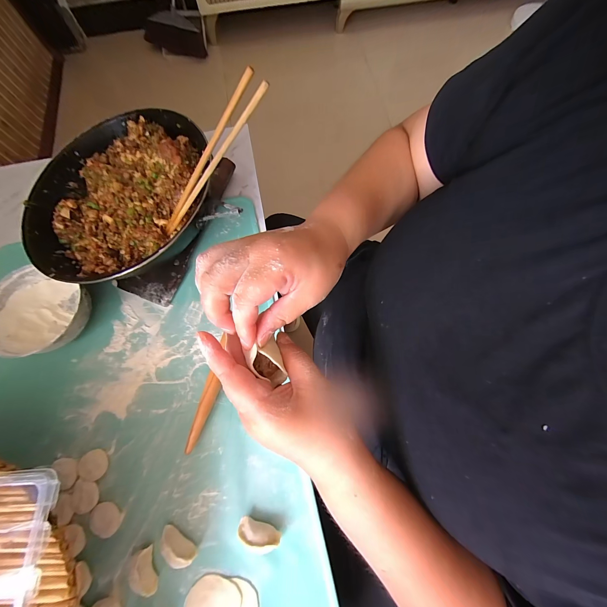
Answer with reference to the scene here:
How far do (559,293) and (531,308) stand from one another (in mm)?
14

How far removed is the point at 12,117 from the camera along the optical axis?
119.0 centimetres

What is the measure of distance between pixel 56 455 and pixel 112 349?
159 mm

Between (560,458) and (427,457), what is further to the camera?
(427,457)

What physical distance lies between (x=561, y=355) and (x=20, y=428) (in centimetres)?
64.0

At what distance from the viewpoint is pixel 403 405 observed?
195 mm

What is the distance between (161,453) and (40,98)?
6.589ft

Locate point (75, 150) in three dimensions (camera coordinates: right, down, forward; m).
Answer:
(-0.400, -0.268, 0.449)

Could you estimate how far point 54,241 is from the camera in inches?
16.53

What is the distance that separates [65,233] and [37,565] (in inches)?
16.80

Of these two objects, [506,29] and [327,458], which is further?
[506,29]

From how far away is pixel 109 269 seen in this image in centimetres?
38.2

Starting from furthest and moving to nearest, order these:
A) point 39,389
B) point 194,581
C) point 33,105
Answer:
1. point 33,105
2. point 39,389
3. point 194,581

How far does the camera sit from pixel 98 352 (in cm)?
41.5

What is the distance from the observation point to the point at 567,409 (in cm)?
12.8

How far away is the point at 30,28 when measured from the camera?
4.467 feet

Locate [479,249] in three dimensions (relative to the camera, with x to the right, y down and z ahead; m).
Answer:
(0.114, -0.035, 0.166)

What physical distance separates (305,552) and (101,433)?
331mm

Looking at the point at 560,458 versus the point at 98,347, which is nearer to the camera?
the point at 560,458

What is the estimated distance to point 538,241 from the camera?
14.5cm

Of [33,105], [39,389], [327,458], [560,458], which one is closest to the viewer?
[560,458]

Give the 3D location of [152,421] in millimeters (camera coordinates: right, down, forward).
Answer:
(-227, 177, 384)

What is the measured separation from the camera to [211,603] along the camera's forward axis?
31.5 cm
